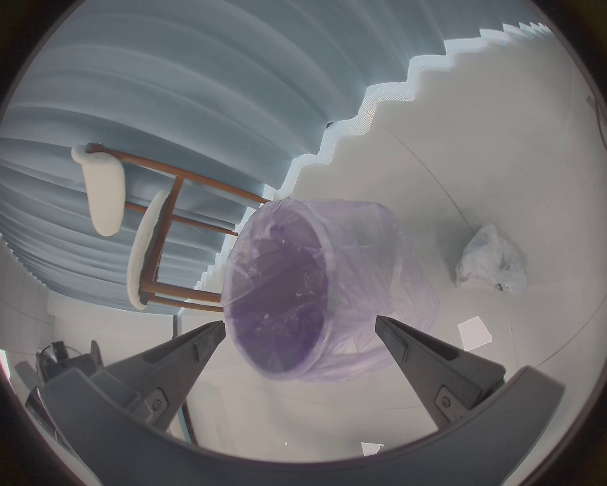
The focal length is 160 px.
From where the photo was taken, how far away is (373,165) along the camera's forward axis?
39.0 centimetres

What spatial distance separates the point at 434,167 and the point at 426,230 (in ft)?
0.48

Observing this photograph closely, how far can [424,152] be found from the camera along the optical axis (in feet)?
0.96

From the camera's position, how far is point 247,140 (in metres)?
0.49

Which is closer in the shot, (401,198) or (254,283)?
(254,283)

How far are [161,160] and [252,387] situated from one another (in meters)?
0.96

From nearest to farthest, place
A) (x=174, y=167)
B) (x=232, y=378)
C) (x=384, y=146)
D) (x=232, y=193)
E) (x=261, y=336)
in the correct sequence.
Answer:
(x=261, y=336), (x=384, y=146), (x=174, y=167), (x=232, y=193), (x=232, y=378)

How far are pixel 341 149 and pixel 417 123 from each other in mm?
244

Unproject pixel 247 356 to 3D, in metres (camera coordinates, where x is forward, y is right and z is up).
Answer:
(0.213, -0.084, -0.172)

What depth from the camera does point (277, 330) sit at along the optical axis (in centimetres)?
25.3

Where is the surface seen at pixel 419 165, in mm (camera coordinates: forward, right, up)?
(300, 266, 178)

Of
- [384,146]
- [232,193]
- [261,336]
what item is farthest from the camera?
[232,193]

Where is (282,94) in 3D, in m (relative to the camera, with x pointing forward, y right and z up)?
(0.368, -0.059, 0.431)

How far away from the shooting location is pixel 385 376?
25.9cm

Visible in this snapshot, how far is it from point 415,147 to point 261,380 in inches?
36.13

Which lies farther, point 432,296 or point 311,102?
point 311,102

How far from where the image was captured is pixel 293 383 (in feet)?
1.39

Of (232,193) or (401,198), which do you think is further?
(232,193)

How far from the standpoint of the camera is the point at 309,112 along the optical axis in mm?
440

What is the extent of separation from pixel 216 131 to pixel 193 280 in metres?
1.21

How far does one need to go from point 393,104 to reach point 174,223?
1.05 meters

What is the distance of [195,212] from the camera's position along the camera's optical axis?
0.71m

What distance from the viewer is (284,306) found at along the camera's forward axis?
0.28 m
